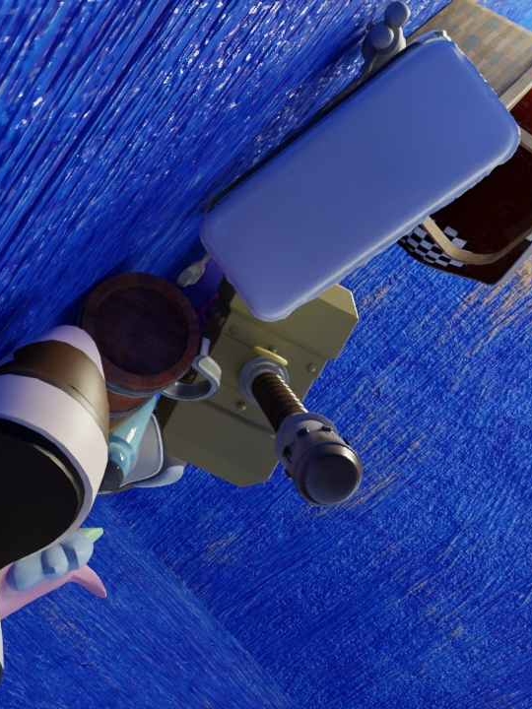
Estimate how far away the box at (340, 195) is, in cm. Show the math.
Edge pixels: (224, 278), (485, 80)
True span: about 22.6 cm
Span in pixels = sqrt((485 - 224)^2 + (278 - 80)^2) = 328 px
Focal length: about 900 px
Distance = focal length * true span / span in pixels = 900 * 22.6 / 328 = 62.0 cm
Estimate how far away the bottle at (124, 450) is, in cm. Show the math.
Edge pixels: (153, 394), (113, 492)
True span: about 10.1 cm
Span in pixels = sqrt((153 - 113)^2 + (492 - 394)^2) = 106 px
Distance = focal length * true span / span in pixels = 900 * 10.1 / 106 = 85.8 cm
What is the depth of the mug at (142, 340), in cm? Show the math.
Edge pixels: (120, 274), (160, 393)
True span: about 8.9 cm
Span in pixels = sqrt((160 - 120)^2 + (393 - 274)^2) = 126 px
Distance = focal length * true span / span in pixels = 900 * 8.9 / 126 = 63.6 cm
